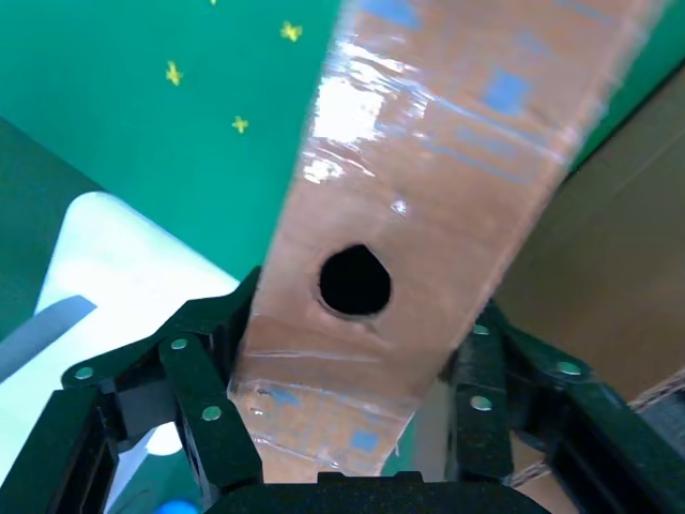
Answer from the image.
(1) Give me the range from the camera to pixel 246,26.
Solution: Depth: 312 millimeters.
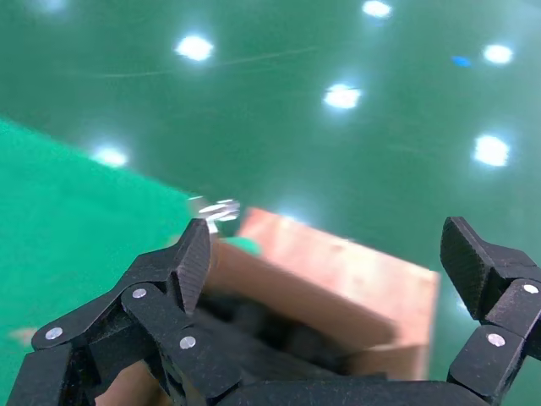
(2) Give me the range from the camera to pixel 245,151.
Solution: Depth: 609 millimeters.
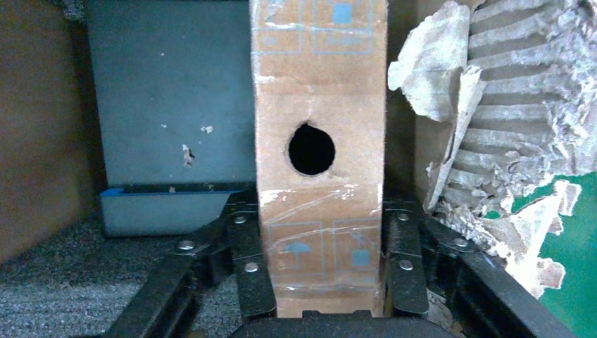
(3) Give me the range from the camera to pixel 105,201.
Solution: Depth: 282 millimeters.
